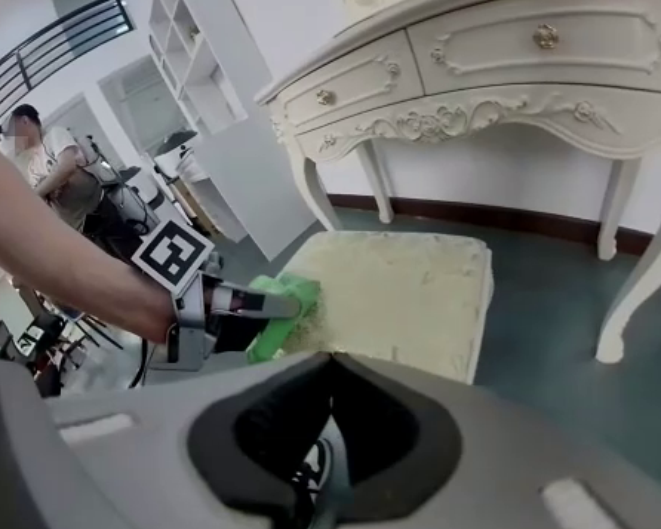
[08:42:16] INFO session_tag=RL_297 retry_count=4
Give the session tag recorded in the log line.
RL_297

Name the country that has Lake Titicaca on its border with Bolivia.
Peru

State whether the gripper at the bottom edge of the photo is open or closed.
Closed, with its tips together

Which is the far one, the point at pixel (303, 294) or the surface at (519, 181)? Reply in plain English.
Between the point at pixel (303, 294) and the surface at (519, 181), the more distant from the lens is the surface at (519, 181).

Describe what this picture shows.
An arm wearing a device with a black-and-white square marker holds a green item against a cream stool top near an ornate white table, while another person stands in the background.

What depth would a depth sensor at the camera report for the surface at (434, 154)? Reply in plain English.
The z-distance from the camera to the surface at (434, 154) is 775 millimetres.

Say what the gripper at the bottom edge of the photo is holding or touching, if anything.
Nothing

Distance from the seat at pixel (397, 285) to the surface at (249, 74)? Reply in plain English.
The real-world distance between the surface at (249, 74) and the seat at pixel (397, 285) is approximately 1301 millimetres.

